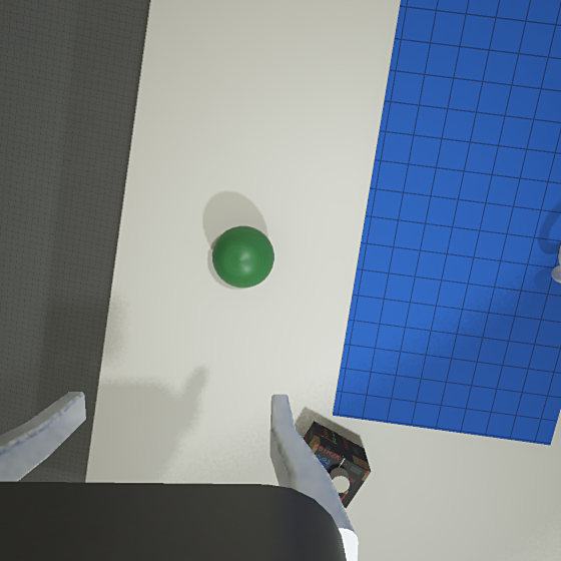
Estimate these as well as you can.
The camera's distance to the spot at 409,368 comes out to forty-six centimetres.
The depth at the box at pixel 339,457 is forty-four centimetres.
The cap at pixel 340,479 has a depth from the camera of forty-two centimetres.
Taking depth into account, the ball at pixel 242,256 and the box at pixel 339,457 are twenty-five centimetres apart.
